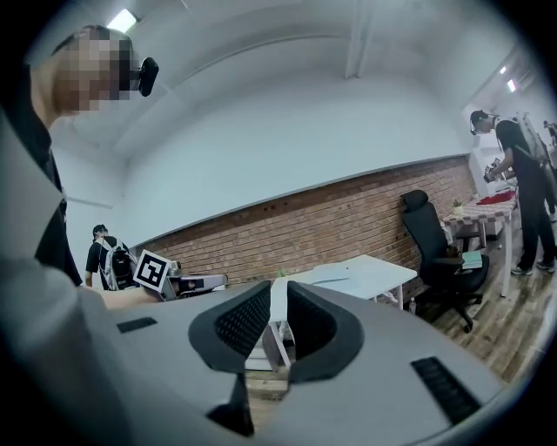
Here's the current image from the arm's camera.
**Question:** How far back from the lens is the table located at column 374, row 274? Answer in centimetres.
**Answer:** approx. 59.2 centimetres

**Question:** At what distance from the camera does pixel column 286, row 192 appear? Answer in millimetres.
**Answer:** approx. 1021 millimetres

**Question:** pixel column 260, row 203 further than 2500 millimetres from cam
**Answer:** nope

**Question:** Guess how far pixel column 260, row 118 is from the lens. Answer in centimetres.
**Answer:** approx. 114.0 centimetres

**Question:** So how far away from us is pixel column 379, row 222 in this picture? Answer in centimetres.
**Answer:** approx. 99.6 centimetres

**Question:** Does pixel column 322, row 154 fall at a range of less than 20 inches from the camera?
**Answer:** nope

